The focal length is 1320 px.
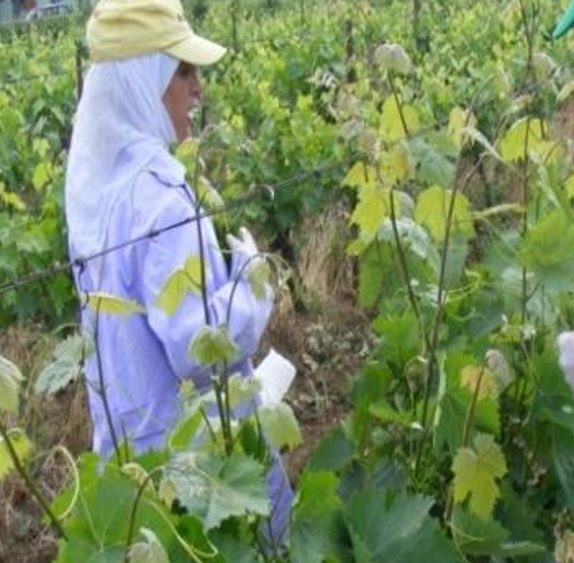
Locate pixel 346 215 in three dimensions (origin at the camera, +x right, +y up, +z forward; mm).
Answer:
(300, 327, 6605)

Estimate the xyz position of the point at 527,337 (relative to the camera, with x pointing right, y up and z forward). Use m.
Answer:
(0.42, -0.10, 2.28)

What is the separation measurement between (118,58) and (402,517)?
1.26 m

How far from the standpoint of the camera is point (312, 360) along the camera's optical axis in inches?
235

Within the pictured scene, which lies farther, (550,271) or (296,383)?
(296,383)

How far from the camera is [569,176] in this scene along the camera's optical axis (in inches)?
124

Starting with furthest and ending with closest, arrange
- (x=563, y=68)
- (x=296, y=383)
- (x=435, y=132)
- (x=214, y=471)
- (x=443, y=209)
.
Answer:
(x=296, y=383) > (x=563, y=68) > (x=435, y=132) > (x=443, y=209) > (x=214, y=471)

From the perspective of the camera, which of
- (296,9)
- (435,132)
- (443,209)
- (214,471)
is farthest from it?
(296,9)

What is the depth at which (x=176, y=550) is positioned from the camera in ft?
5.19

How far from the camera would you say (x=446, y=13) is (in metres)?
15.6

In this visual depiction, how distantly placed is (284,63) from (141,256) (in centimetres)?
667

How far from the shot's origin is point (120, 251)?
259 centimetres

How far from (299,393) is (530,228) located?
11.5ft

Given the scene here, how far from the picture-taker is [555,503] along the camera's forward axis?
257 cm

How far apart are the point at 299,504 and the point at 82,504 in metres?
0.41

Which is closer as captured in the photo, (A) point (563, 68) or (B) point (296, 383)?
(A) point (563, 68)

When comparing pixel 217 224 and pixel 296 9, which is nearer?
pixel 217 224

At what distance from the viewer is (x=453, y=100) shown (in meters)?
7.25

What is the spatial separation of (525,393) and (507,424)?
0.08 metres

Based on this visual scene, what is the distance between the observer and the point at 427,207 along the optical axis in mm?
2111

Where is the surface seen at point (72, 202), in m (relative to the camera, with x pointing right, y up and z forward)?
(-0.44, 0.16, 2.75)

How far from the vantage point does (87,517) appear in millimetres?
1483

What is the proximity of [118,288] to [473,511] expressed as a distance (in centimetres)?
91
